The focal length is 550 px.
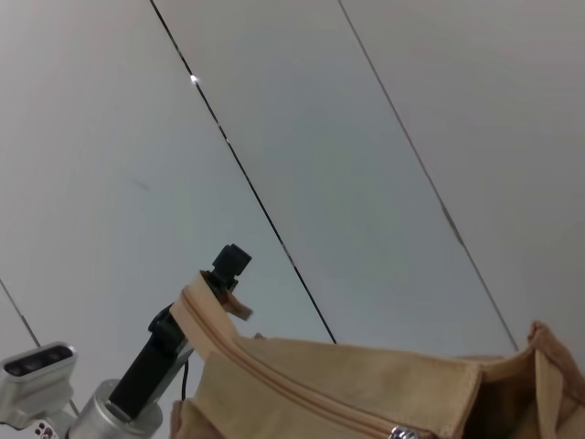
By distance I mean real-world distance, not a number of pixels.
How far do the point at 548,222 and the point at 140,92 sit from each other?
25.34 inches

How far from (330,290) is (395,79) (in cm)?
36.2

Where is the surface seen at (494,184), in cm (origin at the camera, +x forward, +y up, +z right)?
(73.4, 4.8, 25.7)

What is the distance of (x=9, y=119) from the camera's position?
814 mm

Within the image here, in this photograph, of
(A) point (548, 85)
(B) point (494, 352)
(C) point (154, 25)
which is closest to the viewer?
(A) point (548, 85)

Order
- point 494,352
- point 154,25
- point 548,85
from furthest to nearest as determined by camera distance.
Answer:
point 154,25 > point 494,352 > point 548,85

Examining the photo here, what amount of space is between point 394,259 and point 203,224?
32.0 centimetres

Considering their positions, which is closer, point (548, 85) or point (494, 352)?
point (548, 85)

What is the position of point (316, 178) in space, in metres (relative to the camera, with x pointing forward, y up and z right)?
(0.859, 0.066, 0.028)

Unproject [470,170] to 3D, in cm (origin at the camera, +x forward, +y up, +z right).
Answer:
(74.3, 6.7, 22.9)

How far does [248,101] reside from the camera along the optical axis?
0.890 m

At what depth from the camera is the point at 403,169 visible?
774 millimetres

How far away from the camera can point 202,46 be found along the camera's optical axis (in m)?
0.908

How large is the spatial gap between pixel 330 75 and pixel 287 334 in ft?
1.452

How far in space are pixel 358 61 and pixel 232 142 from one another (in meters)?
0.285

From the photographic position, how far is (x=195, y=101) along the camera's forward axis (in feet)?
3.098

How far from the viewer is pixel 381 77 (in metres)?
0.761

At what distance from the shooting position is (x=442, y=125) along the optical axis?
742 millimetres

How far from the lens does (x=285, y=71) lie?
82.5 cm

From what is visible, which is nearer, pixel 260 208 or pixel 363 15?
pixel 363 15

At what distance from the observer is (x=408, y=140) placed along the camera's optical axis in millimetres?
767

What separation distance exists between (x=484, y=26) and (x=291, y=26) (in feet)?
0.875
